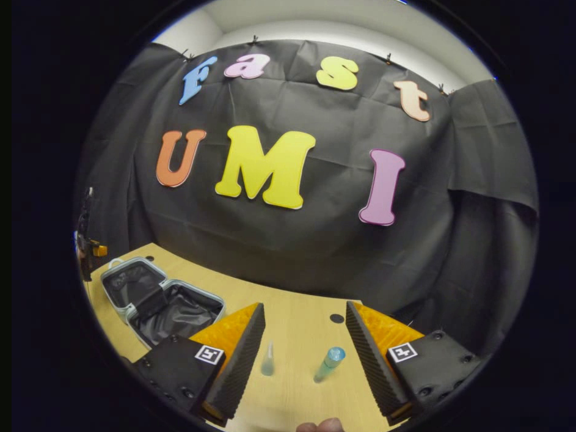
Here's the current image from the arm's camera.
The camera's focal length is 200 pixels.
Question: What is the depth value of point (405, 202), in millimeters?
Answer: 634 millimeters

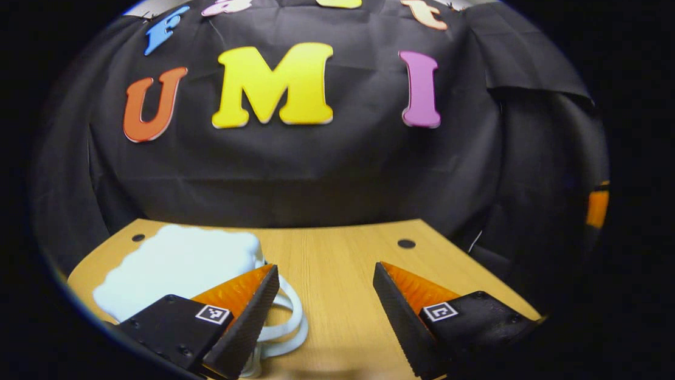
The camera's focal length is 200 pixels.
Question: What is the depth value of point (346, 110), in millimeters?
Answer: 500 millimeters

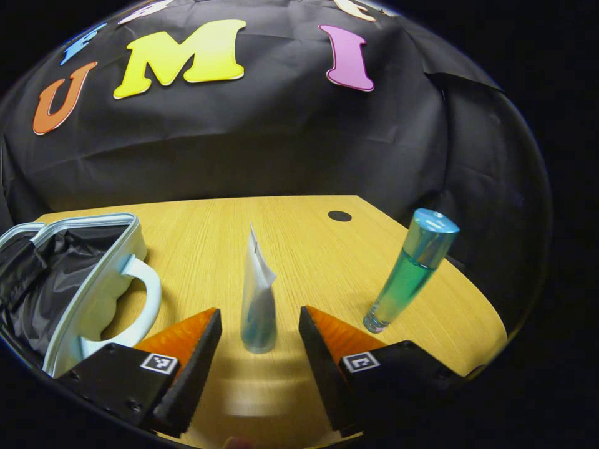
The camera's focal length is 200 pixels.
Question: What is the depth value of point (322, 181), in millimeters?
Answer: 527 millimeters

